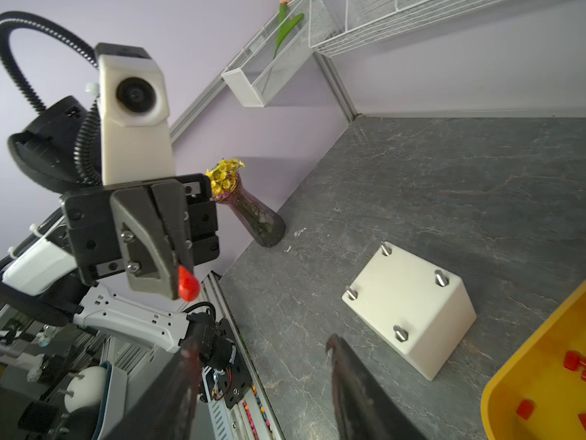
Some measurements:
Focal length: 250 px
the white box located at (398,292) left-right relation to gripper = right
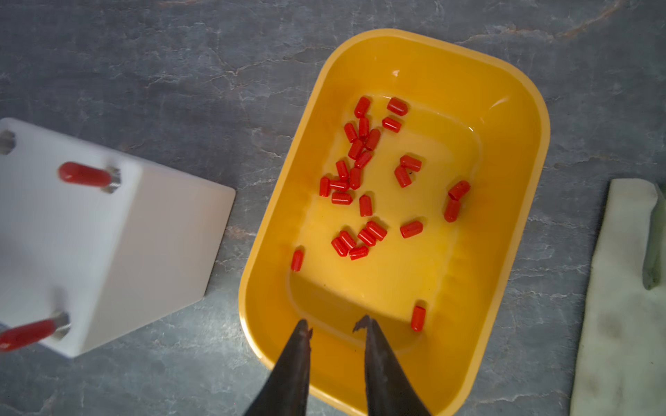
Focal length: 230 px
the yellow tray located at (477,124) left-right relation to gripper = right
